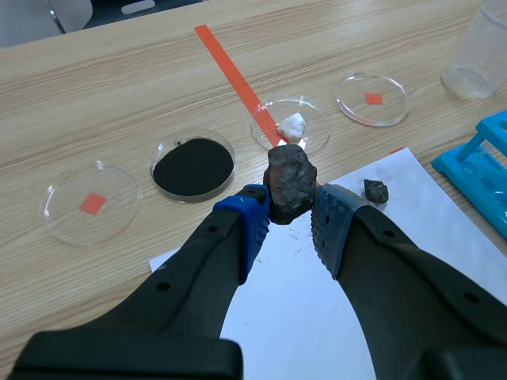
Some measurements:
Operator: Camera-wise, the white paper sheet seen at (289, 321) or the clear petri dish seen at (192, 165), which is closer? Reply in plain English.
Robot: In the depth comparison of the white paper sheet seen at (289, 321) and the clear petri dish seen at (192, 165), the closer one is the white paper sheet.
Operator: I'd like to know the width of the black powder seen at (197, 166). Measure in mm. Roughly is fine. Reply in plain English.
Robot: The black powder seen at (197, 166) is roughly 77 millimeters across.
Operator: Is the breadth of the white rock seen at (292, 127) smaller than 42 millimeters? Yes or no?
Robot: Yes
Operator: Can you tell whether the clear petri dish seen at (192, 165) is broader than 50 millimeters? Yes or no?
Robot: Yes
